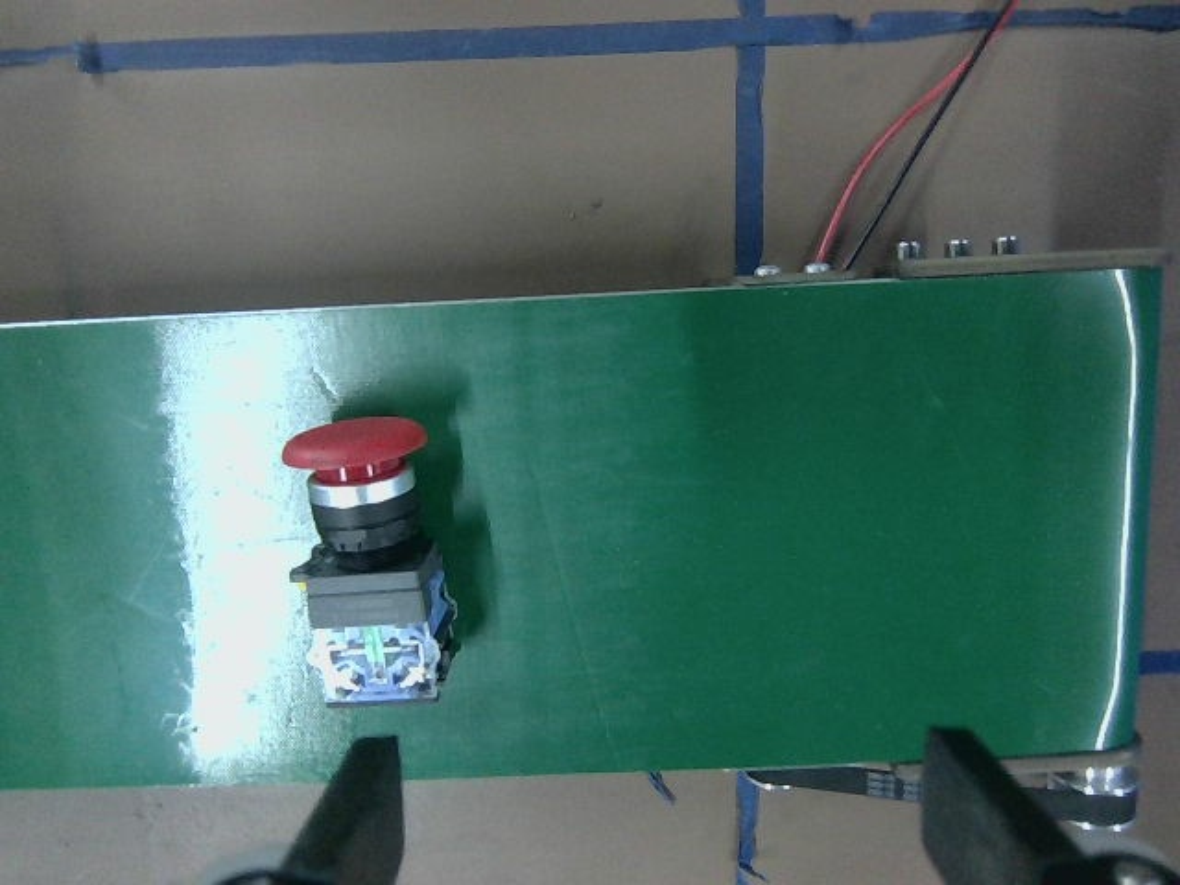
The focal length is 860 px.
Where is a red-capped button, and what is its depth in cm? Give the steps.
Location: (358, 450)
Opposite edges: (282, 458), (422, 444)
Size in the image = sqrt((422 - 282)**2 + (458 - 444)**2) = 141 px
Real size ~ 3.7 cm
Distance = focal length * real size / size in the image = 860 * 3.7 / 141 = 22.6 cm
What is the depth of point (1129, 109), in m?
0.30
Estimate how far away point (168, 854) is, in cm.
36.3
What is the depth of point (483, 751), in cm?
27.3
